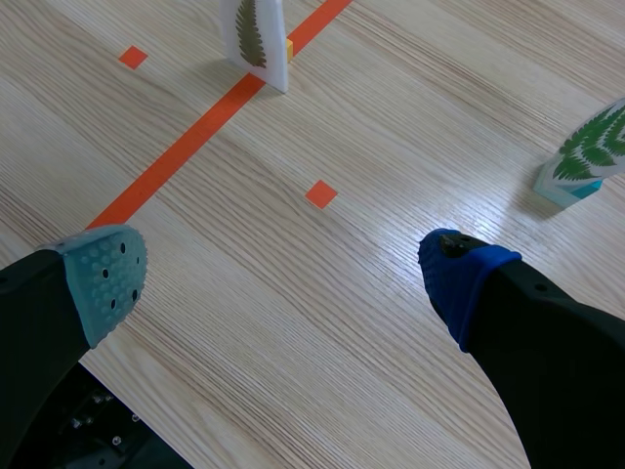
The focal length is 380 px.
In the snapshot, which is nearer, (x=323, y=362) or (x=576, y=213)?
(x=323, y=362)

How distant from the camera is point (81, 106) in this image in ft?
1.083

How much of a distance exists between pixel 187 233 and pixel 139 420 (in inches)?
5.38

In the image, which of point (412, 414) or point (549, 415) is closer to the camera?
point (549, 415)

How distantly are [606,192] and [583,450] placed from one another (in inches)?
13.61

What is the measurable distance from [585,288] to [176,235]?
328mm

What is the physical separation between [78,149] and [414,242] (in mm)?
289

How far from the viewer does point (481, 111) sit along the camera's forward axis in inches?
13.78

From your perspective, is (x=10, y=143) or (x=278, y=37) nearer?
(x=278, y=37)

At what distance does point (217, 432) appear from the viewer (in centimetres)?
25.7

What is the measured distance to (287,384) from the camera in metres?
0.269

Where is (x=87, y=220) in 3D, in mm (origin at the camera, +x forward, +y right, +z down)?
(298, -182, -10)

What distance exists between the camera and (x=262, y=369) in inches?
10.67

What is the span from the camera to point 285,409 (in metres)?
0.264

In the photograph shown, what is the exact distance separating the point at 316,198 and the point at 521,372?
24.5cm

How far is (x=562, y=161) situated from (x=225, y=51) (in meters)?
0.306

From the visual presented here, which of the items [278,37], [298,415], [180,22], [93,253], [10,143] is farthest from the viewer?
[180,22]

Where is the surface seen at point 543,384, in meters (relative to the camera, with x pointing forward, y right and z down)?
(0.074, 0.044, 0.030)

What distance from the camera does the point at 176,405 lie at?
26.1 centimetres

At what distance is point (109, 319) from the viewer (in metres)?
0.108

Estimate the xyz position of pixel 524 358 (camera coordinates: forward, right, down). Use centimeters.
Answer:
(7.9, 4.3, 2.6)

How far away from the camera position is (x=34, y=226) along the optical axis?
0.965ft

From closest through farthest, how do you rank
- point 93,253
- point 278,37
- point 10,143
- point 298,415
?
point 93,253 → point 298,415 → point 278,37 → point 10,143
